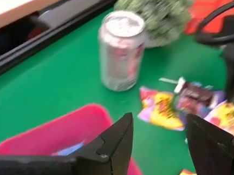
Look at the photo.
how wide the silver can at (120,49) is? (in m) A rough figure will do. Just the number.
0.06

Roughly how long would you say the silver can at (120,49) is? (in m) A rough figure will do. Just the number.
0.13

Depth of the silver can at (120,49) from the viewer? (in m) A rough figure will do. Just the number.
0.23

